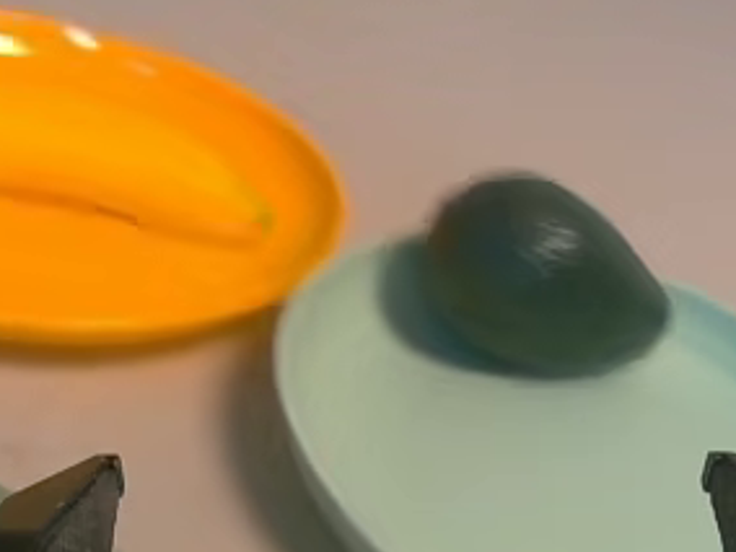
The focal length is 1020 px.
Should a planner that only sees the left half of the picture be able to grasp the avocado?
Answer:
no
If you stood beside the camera facing the same way as the lens, which side is the avocado on, left or right?
Answer:
right
